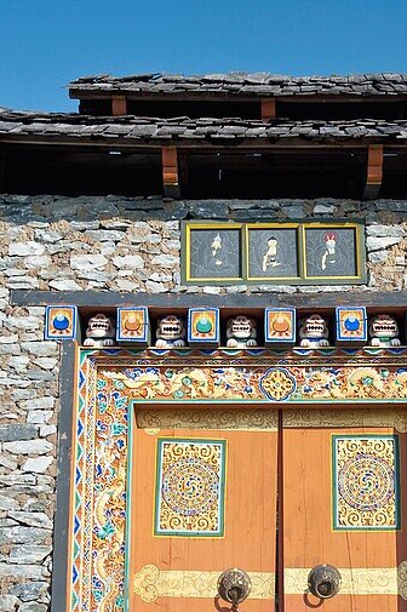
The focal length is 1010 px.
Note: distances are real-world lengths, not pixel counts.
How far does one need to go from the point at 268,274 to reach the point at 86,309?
54.6 inches

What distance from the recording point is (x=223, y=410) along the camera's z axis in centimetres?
764

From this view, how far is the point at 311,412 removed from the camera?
7.63 metres

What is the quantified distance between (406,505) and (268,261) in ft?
6.90

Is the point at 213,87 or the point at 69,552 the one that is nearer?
the point at 69,552

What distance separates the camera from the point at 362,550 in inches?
291

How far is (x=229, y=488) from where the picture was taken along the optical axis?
753 centimetres

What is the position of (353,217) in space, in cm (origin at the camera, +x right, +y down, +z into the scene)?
(115, -68, 770)

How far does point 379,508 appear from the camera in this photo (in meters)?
7.45

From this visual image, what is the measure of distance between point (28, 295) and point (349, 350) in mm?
2435

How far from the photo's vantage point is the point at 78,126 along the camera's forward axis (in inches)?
301

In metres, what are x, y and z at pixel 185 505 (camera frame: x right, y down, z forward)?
(-0.13, 1.48, 7.50)

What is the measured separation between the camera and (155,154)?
25.6 feet

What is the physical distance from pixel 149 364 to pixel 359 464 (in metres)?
1.75

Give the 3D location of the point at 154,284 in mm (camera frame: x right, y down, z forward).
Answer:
(-365, -164, 7611)

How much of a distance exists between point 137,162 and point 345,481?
117 inches

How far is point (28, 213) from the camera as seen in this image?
25.7 feet

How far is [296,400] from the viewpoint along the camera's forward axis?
7.50m

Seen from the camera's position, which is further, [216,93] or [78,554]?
[216,93]

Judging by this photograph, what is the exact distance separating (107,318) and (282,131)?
1920 millimetres

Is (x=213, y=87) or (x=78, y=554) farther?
(x=213, y=87)
